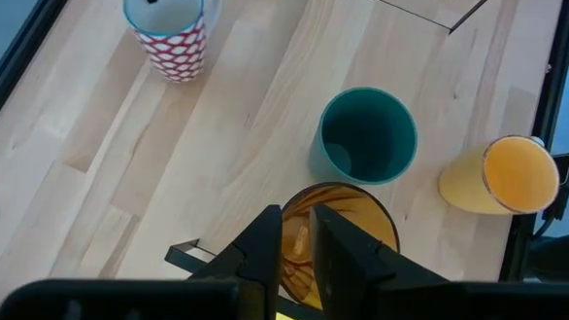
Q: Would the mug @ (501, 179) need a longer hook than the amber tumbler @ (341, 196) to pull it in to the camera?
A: Yes.
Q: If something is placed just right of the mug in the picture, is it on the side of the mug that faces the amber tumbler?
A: No.
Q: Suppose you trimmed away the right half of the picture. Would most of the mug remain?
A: No.
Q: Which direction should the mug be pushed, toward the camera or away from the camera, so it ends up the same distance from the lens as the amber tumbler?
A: Toward the camera.
